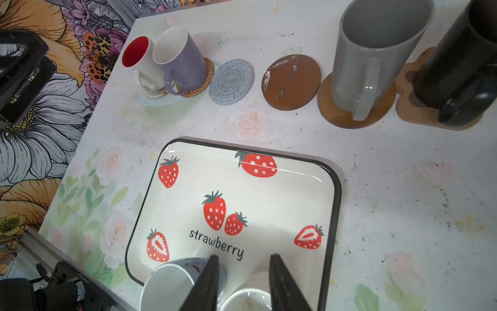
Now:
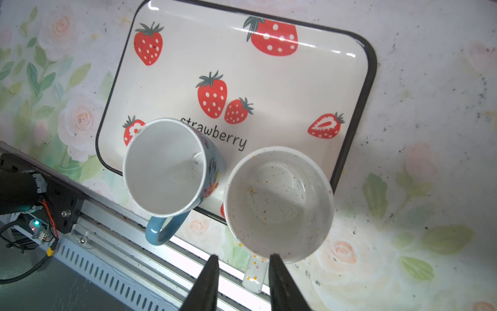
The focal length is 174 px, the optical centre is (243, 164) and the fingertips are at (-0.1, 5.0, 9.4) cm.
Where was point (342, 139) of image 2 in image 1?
[324, 249]
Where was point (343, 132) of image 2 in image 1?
[325, 243]
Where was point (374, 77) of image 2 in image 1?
[342, 193]
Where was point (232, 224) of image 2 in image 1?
out of view
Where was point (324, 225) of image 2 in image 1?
out of view
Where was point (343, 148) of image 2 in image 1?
[326, 258]
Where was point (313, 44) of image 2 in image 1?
[287, 169]
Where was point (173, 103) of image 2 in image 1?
[184, 219]
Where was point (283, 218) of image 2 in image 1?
out of view
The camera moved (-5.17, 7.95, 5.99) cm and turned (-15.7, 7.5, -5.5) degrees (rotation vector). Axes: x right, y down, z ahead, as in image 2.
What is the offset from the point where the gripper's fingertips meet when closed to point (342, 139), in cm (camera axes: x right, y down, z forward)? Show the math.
In image 1: (324, 249)
Lens distortion: small, but non-square pixels can throw off triangulation
Depth ≈ 22.0 cm
Right of the camera ≈ 12.5 cm
Down from the camera ≈ -2.9 cm
Offset = (right, down, depth) - fingertips = (12.5, -2.9, 22.0) - (-0.1, 5.0, 9.4) = (12.6, -7.9, 12.6) cm
Between the fingers? no
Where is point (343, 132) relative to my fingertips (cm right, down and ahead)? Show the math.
In image 1: (325, 243)
Lens distortion: small, but non-square pixels can throw off triangulation
Depth ≈ 21.9 cm
Right of the camera ≈ 12.7 cm
Down from the camera ≈ -3.8 cm
Offset = (right, down, depth) - fingertips = (12.7, -3.8, 21.9) - (-0.1, 5.0, 9.4) = (12.8, -8.8, 12.5) cm
Between the fingers? no
